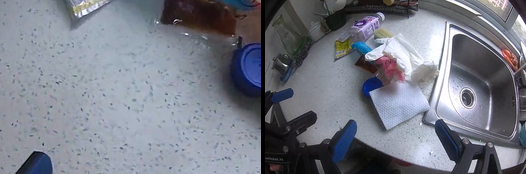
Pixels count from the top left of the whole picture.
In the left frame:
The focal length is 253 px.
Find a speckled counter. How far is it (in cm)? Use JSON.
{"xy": [70, 115], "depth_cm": 19.0}
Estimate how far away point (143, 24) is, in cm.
21.8
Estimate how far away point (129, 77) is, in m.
0.201
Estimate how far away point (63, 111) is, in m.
0.190
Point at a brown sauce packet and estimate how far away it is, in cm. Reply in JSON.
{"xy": [198, 14], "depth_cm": 21.9}
